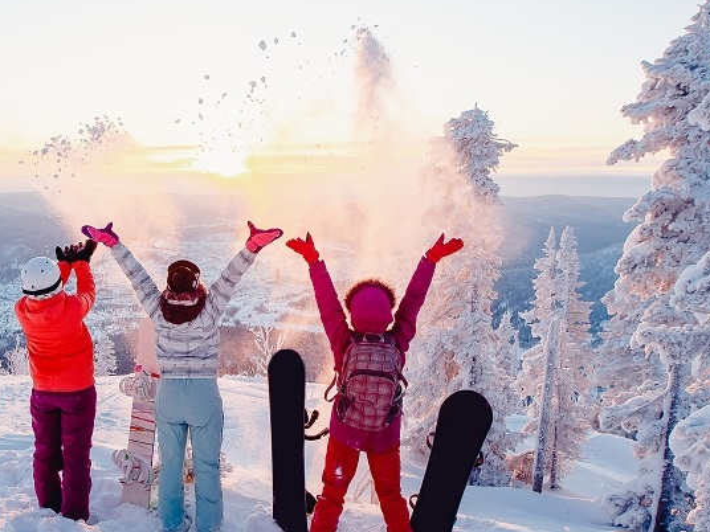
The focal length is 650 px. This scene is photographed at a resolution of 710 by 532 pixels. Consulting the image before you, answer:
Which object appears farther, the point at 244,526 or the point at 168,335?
the point at 244,526

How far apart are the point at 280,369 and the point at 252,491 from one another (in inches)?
101

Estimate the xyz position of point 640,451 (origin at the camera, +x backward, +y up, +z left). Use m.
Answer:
(-19.77, -5.30, -7.87)

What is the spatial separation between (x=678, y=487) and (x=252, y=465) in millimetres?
11507

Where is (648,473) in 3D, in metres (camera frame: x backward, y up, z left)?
(-20.89, -6.23, -8.55)

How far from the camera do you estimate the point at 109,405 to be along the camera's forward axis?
16322 mm

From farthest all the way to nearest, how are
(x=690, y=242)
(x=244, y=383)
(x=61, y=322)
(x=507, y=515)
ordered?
(x=244, y=383)
(x=690, y=242)
(x=507, y=515)
(x=61, y=322)

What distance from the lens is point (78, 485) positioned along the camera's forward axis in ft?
22.3

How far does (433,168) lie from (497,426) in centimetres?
868

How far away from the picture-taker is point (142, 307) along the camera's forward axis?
278 inches

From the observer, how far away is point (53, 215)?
47.8ft

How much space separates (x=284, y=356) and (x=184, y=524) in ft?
7.41

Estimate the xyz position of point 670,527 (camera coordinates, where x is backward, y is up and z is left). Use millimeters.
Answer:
(-18368, -6887, -8075)

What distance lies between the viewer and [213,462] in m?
6.90

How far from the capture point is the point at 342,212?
24.9 m

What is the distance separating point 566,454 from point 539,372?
416 cm

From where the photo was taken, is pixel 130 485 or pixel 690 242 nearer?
pixel 130 485

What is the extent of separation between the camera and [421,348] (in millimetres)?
21910

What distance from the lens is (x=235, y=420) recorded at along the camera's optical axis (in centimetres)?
2229

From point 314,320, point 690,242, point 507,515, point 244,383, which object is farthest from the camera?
point 314,320

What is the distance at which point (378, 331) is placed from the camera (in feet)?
22.9

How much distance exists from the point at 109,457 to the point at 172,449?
4143mm

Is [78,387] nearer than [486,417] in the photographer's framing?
Yes
